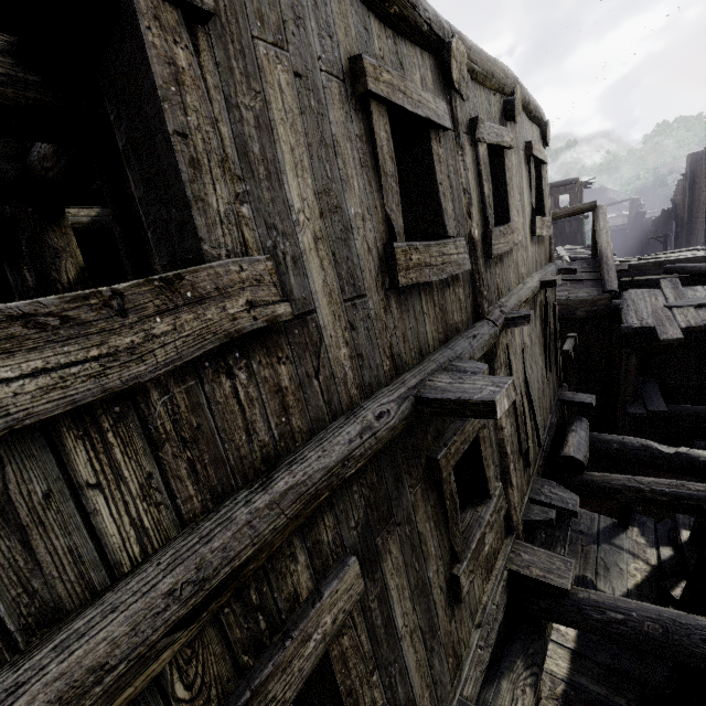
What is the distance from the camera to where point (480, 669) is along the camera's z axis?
326 cm

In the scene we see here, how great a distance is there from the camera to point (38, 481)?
0.97m

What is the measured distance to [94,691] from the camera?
914mm

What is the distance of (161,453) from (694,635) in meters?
4.82

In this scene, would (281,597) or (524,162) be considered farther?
(524,162)

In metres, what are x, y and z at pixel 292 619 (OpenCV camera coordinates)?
(-0.28, 1.23, 1.62)

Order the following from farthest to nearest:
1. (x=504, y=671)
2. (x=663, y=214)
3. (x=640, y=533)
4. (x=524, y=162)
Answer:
(x=663, y=214) > (x=640, y=533) > (x=524, y=162) > (x=504, y=671)

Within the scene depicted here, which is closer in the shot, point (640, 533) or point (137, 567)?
point (137, 567)

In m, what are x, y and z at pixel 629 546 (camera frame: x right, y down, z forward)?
(5.91, 4.14, 7.55)

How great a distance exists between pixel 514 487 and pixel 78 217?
851cm

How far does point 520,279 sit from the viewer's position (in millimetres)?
5152

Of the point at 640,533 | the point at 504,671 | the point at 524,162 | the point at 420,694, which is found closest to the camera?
the point at 420,694

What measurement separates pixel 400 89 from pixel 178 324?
2.32 meters

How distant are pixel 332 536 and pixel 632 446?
7.67 metres

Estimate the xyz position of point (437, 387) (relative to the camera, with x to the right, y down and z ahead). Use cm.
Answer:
(57, 24, 240)

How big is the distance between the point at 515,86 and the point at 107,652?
644cm

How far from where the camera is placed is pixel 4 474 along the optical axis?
92 cm

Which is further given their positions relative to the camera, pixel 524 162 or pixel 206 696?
pixel 524 162

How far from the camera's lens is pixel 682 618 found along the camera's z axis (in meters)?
3.35

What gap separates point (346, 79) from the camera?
214 cm

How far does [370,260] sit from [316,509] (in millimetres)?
1479

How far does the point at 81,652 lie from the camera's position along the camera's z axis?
933 mm

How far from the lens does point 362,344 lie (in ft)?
7.04
